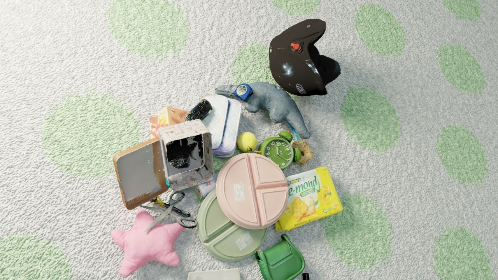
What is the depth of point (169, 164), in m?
0.921
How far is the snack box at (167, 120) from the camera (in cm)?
105.3
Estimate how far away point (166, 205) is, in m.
1.012
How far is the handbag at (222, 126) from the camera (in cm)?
112.4
